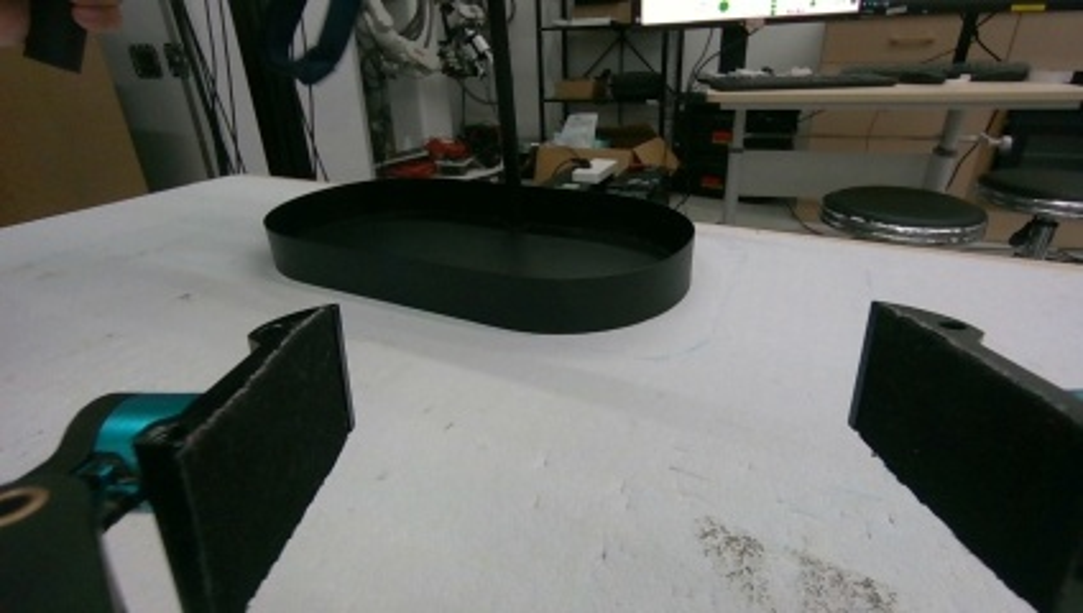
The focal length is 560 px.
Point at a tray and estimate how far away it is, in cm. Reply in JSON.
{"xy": [486, 256], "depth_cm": 38.9}
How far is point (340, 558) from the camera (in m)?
0.166
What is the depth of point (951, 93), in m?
1.230
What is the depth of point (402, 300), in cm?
31.6
